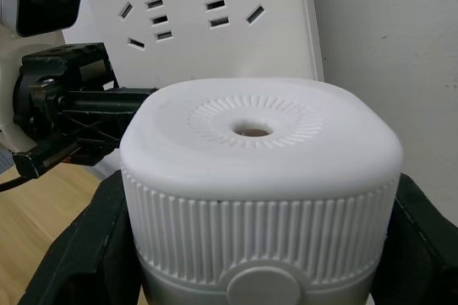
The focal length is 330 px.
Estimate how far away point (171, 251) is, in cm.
6.2
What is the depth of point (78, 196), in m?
0.480
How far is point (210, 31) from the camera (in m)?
0.122
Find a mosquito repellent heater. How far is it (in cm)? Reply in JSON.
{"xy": [261, 178], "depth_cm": 5.7}
